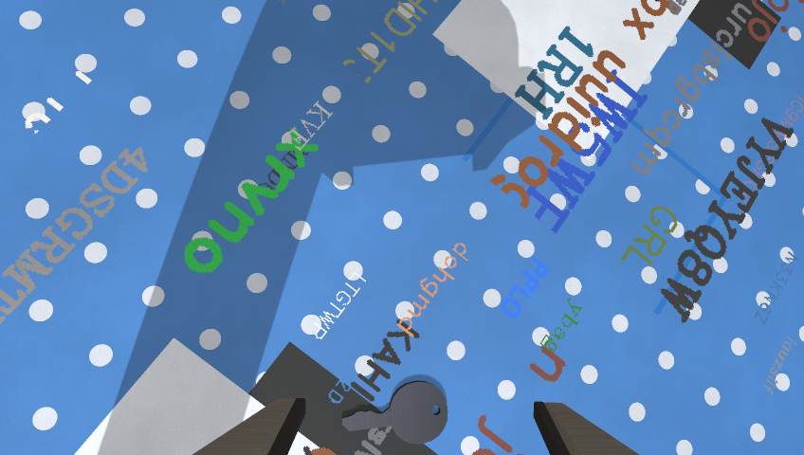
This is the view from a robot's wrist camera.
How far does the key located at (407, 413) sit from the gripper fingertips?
106 mm, roughly.
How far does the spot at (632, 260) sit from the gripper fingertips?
178 mm, roughly.
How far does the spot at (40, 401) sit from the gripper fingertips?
173 mm, roughly.
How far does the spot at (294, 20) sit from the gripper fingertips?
199 mm, roughly.
